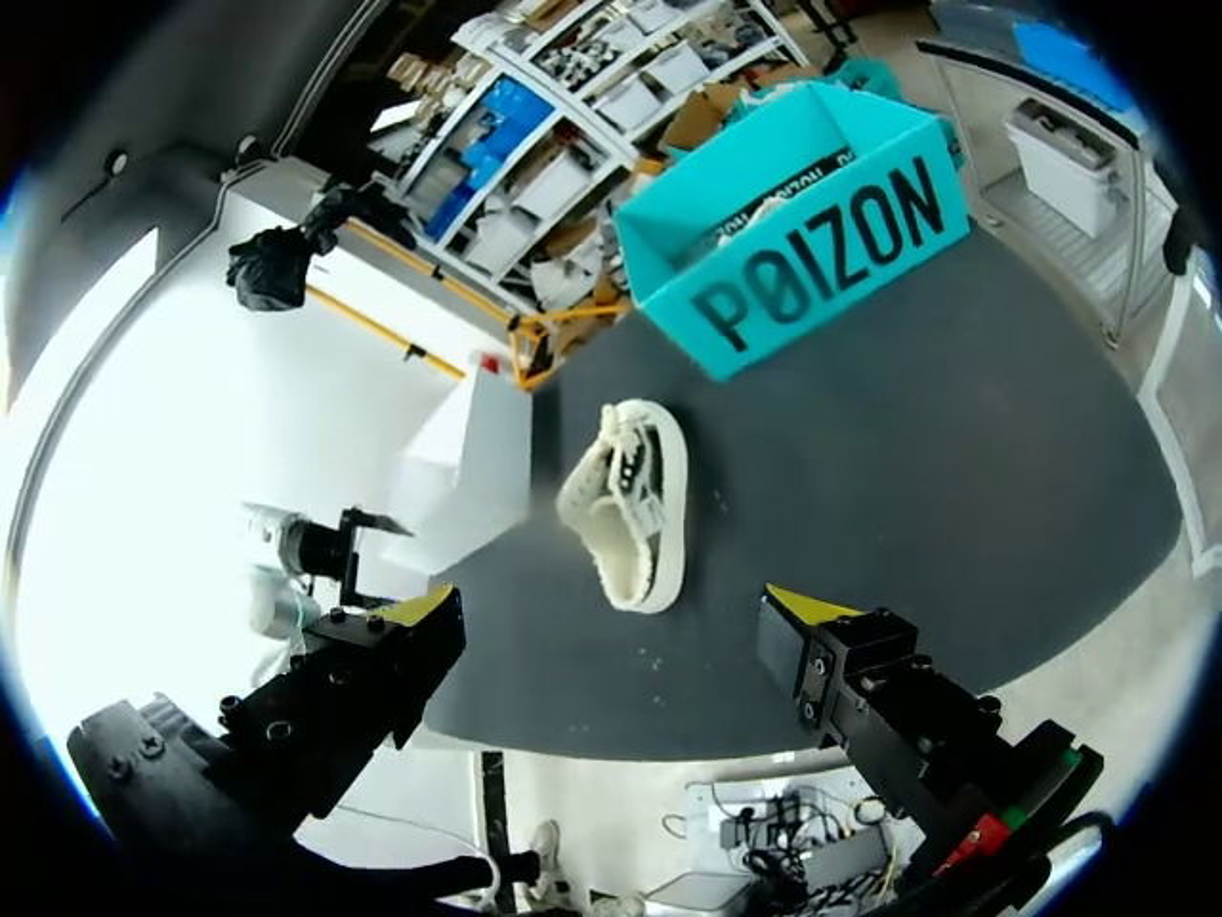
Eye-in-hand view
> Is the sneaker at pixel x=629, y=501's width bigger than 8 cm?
Yep
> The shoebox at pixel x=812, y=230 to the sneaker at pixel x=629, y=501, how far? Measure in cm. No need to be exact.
32 cm
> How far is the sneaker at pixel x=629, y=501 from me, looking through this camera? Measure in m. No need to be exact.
0.39 m
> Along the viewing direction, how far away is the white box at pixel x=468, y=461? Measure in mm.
613 mm
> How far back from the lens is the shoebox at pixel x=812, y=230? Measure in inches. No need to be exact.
12 in
